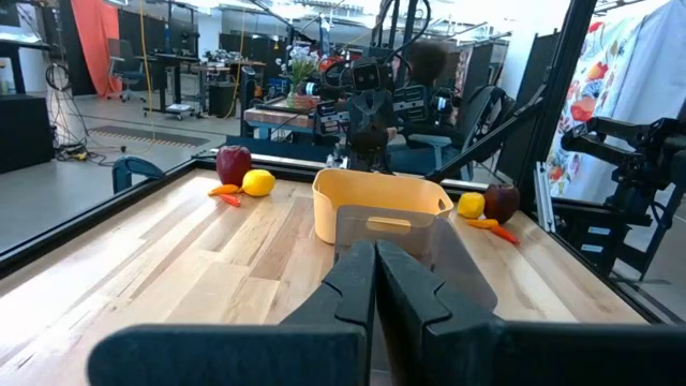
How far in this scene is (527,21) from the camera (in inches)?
164.17

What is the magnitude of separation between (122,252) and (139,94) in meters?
5.89

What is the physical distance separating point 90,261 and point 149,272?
74 mm

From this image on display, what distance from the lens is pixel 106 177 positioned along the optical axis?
9.726 feet

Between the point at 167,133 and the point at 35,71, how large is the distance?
4.481 ft

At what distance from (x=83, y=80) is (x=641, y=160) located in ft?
18.99

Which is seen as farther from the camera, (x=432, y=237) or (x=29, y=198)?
(x=29, y=198)

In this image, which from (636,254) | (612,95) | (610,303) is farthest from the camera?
(612,95)

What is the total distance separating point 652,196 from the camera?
0.74 metres

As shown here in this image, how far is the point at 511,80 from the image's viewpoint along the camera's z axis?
4.41 metres

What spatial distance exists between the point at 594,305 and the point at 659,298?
2.49 m

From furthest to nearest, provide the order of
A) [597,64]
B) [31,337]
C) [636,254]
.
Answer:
[597,64] > [636,254] > [31,337]

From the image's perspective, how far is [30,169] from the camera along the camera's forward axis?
290.6 centimetres

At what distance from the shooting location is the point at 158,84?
5065 millimetres

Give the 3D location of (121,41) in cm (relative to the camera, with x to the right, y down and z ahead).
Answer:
(-294.9, -204.2, 453.3)

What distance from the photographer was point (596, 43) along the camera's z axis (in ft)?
9.84

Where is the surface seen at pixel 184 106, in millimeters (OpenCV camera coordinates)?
(-2397, -1337, 5167)

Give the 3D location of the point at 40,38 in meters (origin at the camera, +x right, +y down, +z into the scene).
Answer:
(-3.137, -1.626, 3.541)

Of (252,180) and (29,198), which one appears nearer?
(252,180)

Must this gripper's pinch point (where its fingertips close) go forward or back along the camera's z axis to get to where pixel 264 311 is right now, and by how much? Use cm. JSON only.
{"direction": "forward", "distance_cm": 24.9}

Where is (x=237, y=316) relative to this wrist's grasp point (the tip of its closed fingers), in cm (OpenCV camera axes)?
(-11.8, 10.1, 23.5)

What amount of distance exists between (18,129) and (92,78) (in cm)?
196.4

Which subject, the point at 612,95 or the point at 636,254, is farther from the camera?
the point at 612,95

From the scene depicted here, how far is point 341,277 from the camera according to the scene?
0.255ft

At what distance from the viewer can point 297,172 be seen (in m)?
0.78

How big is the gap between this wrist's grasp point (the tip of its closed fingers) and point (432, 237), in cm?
35.4

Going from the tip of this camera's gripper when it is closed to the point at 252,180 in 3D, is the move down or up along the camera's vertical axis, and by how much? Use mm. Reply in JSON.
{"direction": "up", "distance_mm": 48}
